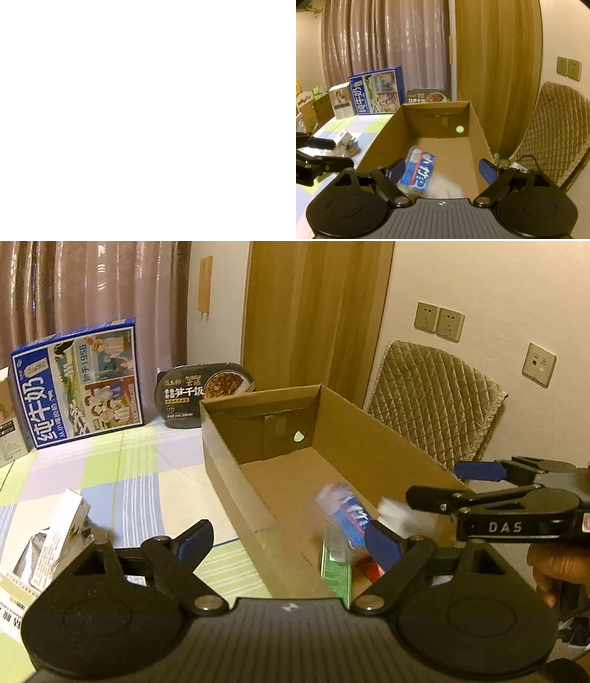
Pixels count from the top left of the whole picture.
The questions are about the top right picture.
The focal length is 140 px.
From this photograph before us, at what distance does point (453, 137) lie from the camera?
46.8cm

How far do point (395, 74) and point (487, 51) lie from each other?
45.5 cm

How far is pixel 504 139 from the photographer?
2.768ft

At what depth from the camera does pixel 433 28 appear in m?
1.218

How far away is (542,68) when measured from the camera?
61.2 centimetres

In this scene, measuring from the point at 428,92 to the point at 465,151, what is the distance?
1.002 feet

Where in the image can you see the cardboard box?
(472, 147)

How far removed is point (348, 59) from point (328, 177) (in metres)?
1.617

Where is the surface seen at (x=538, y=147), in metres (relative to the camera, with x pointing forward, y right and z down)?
(0.583, 0.498, 0.137)

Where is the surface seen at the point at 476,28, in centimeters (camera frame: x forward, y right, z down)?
(55.5, 16.2, -44.7)

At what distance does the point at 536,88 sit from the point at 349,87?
1.054m

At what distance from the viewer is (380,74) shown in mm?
570

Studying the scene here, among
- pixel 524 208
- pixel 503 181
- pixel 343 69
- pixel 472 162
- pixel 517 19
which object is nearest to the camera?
pixel 524 208

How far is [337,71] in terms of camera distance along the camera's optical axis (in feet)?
4.648

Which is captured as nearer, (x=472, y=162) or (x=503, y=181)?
(x=503, y=181)

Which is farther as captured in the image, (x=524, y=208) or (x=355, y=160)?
(x=355, y=160)

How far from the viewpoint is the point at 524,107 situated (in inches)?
28.94

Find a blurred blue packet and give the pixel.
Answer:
(419, 171)

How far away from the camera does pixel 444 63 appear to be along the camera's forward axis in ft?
4.546
